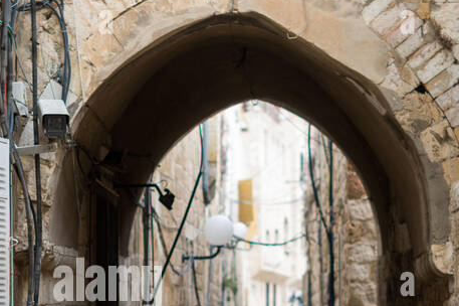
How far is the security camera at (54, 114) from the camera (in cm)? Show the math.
Opposite edges: (51, 80), (55, 141)
Physical span ≈ 35.5 cm
Span in the image = sqrt((55 - 51)^2 + (141 - 80)^2) = 61 px
Focal length ≈ 1350 px
Depth = focal length * physical span / span in the image = 1350 * 35.5 / 61 = 785.7 cm
